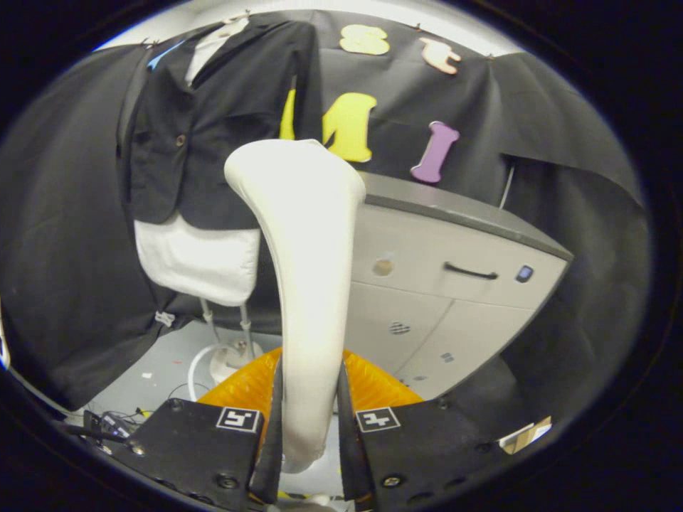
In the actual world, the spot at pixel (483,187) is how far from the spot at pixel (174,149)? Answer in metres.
Roughly 0.949 m in a straight line.
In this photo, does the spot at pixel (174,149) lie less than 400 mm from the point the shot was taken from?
yes
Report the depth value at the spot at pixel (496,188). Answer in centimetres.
The camera is 72.4 cm from the spot at pixel (496,188).
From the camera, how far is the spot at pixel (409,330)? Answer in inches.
The camera is 14.6 in from the spot at pixel (409,330).
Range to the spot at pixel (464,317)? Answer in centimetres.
Maybe 34.9 cm.
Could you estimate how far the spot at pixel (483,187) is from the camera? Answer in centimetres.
72.7 cm or so.
